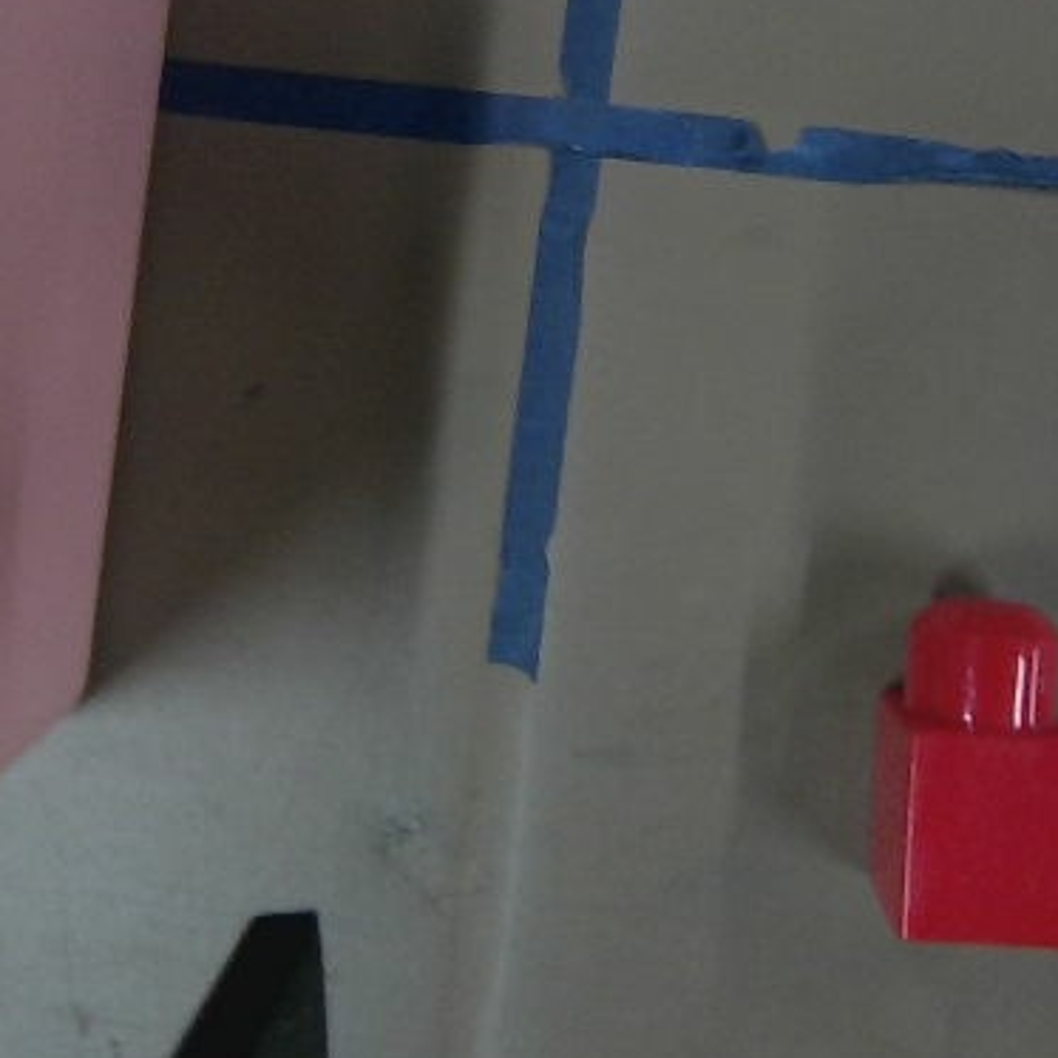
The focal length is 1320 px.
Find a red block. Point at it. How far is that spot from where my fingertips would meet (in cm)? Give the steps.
Where the fingertips would meet: at (715, 937), depth ≈ 16.0 cm
Red block: at (982, 781), depth ≈ 22.3 cm
Forward = object depth − fingertip depth = 22.3 − 16.0 = 6.3 cm
Right of the fingertips ≈ 5.0 cm
Down from the fingertips ≈ -0.4 cm
Total distance = √(forward² + right² + down²) = √(6.3² + 5.0² + (-0.4)²) = 8.1 cm
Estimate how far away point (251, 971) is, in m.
0.131
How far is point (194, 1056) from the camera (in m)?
0.116
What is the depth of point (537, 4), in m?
0.248
